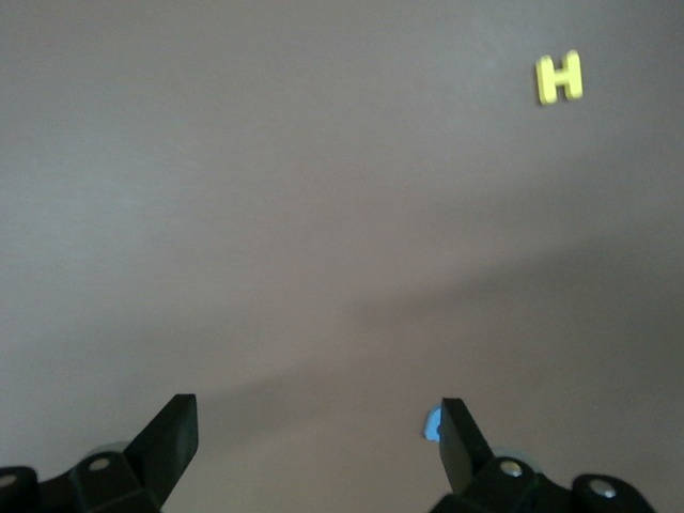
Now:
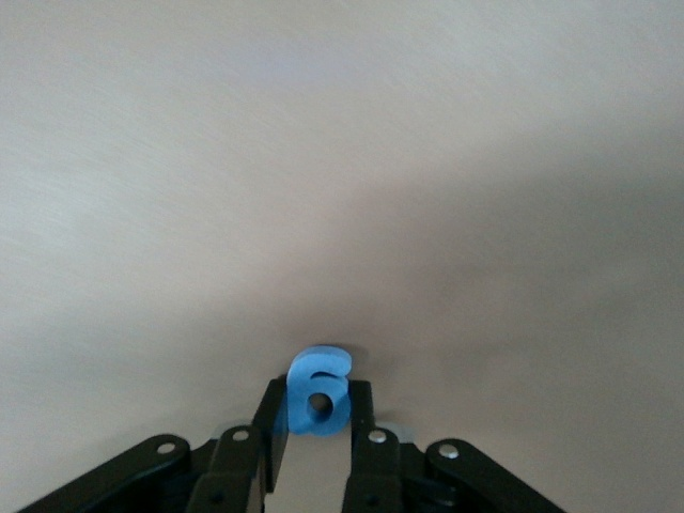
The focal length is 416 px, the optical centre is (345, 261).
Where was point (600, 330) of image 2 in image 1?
[543, 385]
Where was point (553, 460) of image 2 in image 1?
[522, 441]
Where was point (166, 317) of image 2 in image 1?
[359, 378]
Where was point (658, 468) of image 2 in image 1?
[567, 445]
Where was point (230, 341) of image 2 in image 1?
[386, 388]
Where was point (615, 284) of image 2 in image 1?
[550, 366]
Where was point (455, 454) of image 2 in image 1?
on the gripper
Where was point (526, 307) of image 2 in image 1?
[513, 375]
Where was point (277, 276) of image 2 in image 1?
[410, 361]
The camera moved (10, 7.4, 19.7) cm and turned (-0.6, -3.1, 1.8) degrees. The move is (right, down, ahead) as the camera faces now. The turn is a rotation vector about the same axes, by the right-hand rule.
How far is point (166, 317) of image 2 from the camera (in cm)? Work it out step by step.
Same point in image 1: (359, 378)
Lens distortion: small
Without the rotation = (359, 378) rotated by (0.6, 3.1, -1.8) degrees = (385, 373)
Disparity in x = 385 - 166 = 219 px
Pixels from centre = 385 - 345 = 40 px
Depth = (focal length · move right - pixels from centre · move ahead) / disparity = (416 · 10 - 40 · 19.7) / 219 = (4160 - 788) / 219 = 3372 / 219 = 15.4 cm
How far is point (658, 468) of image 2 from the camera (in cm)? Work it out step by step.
Same point in image 1: (567, 445)
Lens distortion: small
Without the rotation = (567, 445) rotated by (0.6, 3.1, -1.8) degrees = (602, 438)
Disparity in x = 602 - 658 = -56 px
Pixels from centre = 602 - 345 = 257 px
Depth = (focal length · move right - pixels from centre · move ahead) / disparity = (416 · 10 - 257 · 19.7) / (-56) = (4160 - 5062.9) / (-56) = -902.9 / (-56) = 16.1 cm
